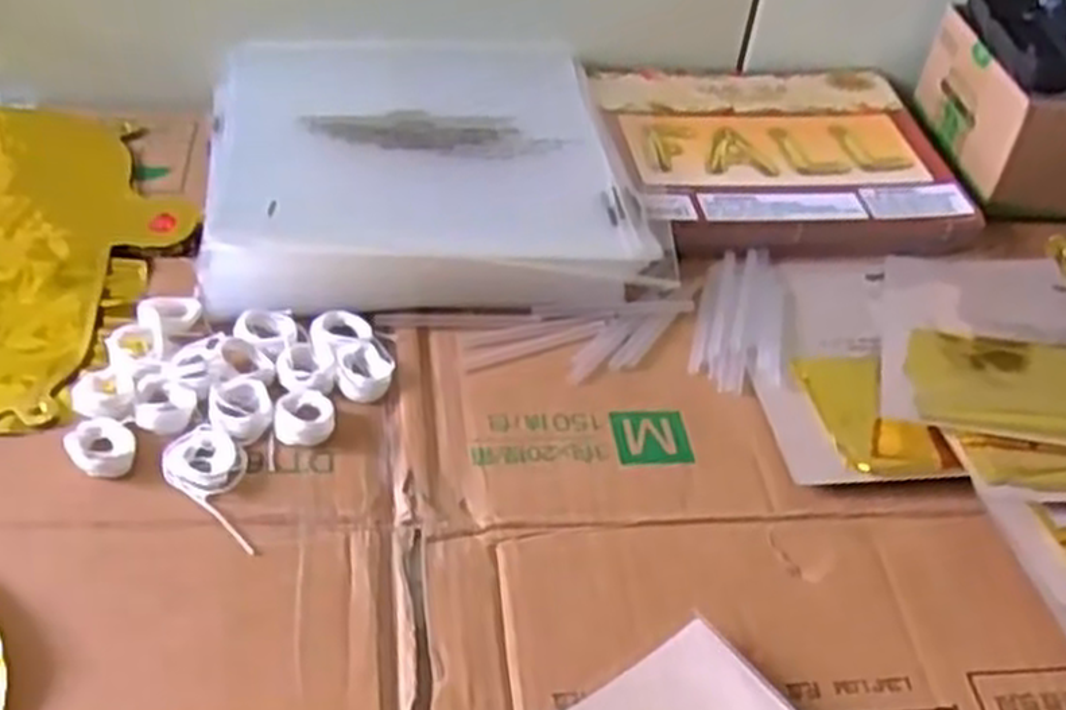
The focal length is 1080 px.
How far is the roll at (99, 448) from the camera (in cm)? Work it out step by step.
Edge pixels: (63, 448), (137, 448)
Actual span ≈ 3.0 cm
Span in pixels = 137 - 63 = 74 px
Distance from the camera = focal length * actual span / span in pixels = 1080 * 3.0 / 74 = 43.8 cm
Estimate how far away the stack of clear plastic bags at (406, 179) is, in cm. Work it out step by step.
Edge pixels: (199, 258), (671, 246)
Actual span ≈ 25.8 cm
Span in pixels = sqrt((671 - 199)^2 + (258 - 246)^2) = 472 px
Distance from the camera = focal length * actual span / span in pixels = 1080 * 25.8 / 472 = 59.0 cm
